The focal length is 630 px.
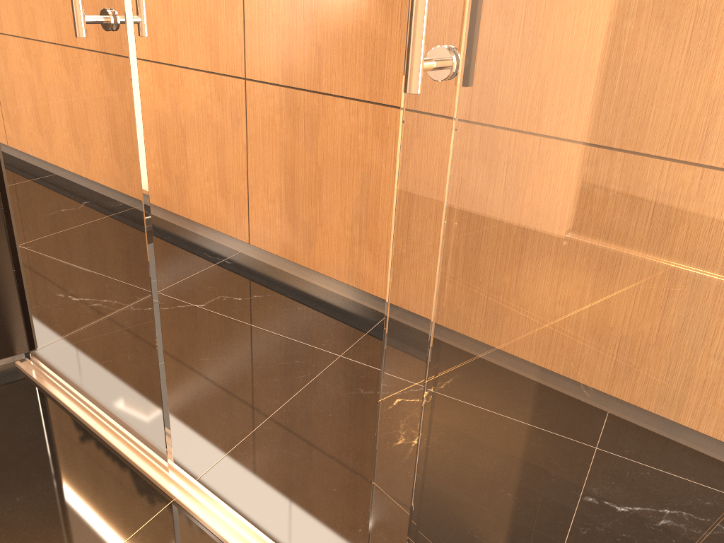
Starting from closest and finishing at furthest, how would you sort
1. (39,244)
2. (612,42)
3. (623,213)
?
(612,42), (623,213), (39,244)

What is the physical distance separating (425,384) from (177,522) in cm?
102

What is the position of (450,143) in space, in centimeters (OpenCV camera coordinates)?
(13, -19, 91)

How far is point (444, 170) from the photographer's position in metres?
0.93

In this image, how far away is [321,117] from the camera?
269 centimetres

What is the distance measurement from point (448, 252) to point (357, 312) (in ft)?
6.37

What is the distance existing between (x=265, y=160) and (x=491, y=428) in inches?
89.3

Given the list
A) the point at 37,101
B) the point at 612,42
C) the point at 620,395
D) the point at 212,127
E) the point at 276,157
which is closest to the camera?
the point at 612,42

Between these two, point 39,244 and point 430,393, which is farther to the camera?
point 39,244

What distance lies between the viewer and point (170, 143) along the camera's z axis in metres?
3.46

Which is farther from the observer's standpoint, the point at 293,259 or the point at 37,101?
the point at 293,259

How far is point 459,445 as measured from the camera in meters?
1.03

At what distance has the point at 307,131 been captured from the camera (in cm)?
277

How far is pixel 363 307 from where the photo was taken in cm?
290

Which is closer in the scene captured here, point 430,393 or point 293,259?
point 430,393

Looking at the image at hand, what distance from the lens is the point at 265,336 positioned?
8.60 feet

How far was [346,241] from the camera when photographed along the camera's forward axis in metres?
2.81

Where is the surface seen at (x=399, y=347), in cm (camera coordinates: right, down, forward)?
(7, 13, 109)

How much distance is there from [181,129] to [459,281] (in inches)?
110

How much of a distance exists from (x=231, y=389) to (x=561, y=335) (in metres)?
1.63

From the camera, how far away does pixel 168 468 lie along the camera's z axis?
1.84 meters

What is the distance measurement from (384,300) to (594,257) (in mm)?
2062

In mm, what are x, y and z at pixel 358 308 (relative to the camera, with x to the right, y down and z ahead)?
(-18, 171, 2891)
